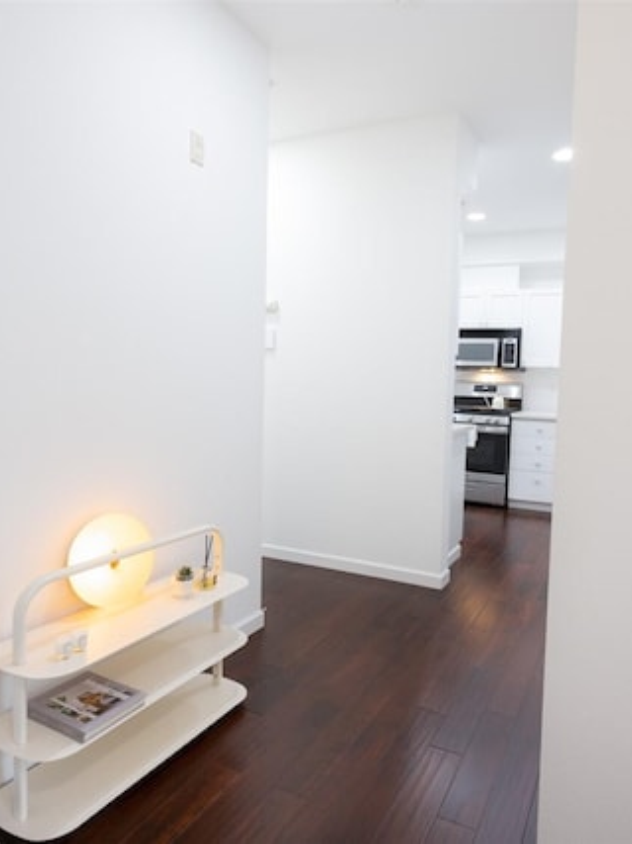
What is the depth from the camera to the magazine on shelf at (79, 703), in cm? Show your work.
Opposite edges: (28, 715), (143, 694)
True size across the line of sight ~ 34.6 cm
Size in the image = sqrt((143 - 28)**2 + (715 - 694)**2) = 117 px
Focal length ~ 590 px
Distance = focal length * true size / size in the image = 590 * 34.6 / 117 = 174.5 cm
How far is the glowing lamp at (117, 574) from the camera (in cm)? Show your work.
Opposite edges: (108, 512), (108, 609)
True size across the line of sight ~ 30.8 cm
Size in the image = 609 - 512 = 97 px
Distance = focal length * true size / size in the image = 590 * 30.8 / 97 = 187.3 cm
